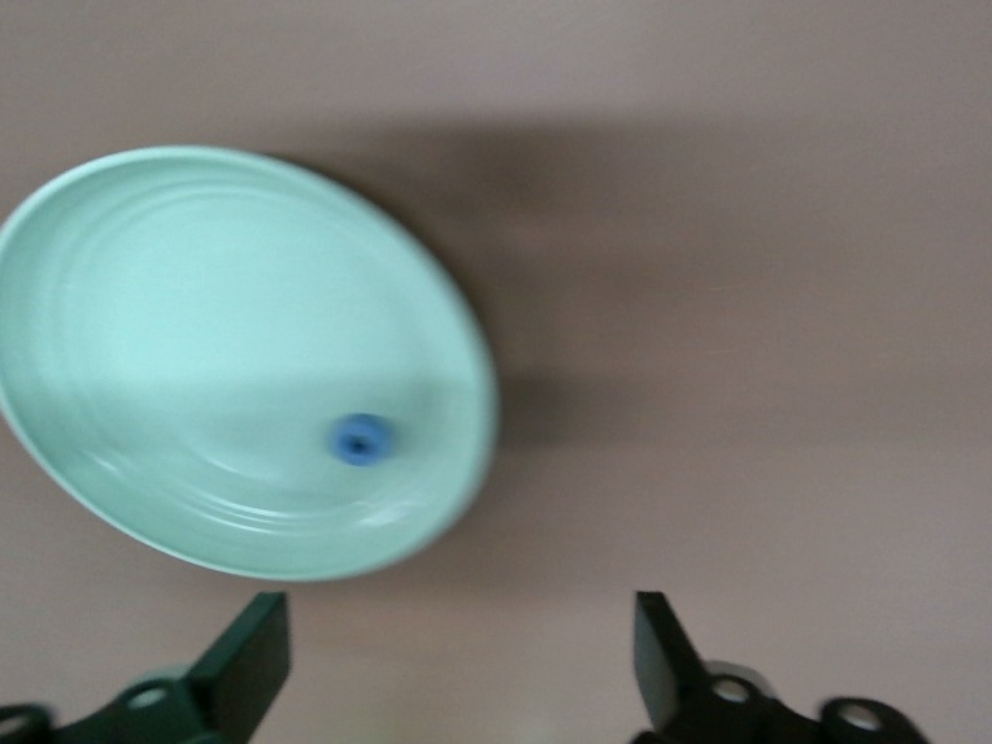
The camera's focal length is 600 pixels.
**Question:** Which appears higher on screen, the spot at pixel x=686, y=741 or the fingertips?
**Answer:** In the photo, the fingertips appear higher than the spot at pixel x=686, y=741.

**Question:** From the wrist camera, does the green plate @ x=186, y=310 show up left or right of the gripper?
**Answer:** Left, judging by the image.

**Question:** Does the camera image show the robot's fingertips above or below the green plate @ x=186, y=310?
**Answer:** In the camera image, the robot's fingertips are below the green plate @ x=186, y=310.

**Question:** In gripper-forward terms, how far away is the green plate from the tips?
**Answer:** Around 0.087 metres forward.

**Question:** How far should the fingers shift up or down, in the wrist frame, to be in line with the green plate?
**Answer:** I'd say 0.083 metres up.

